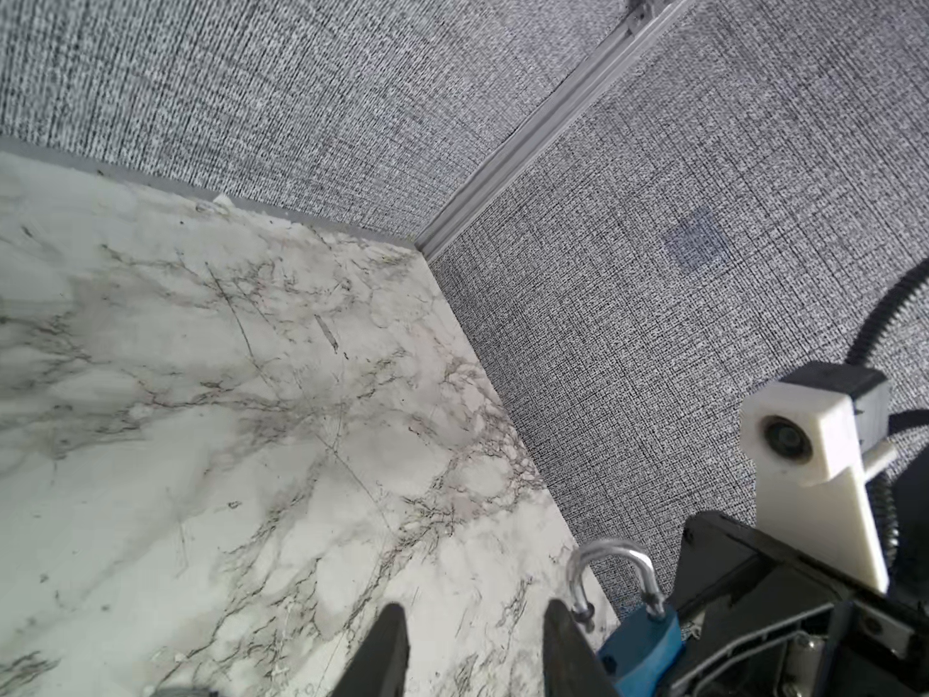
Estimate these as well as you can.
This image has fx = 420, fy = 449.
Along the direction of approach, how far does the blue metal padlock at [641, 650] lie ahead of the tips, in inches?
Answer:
1.4
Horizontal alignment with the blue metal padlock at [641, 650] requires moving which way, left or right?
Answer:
right
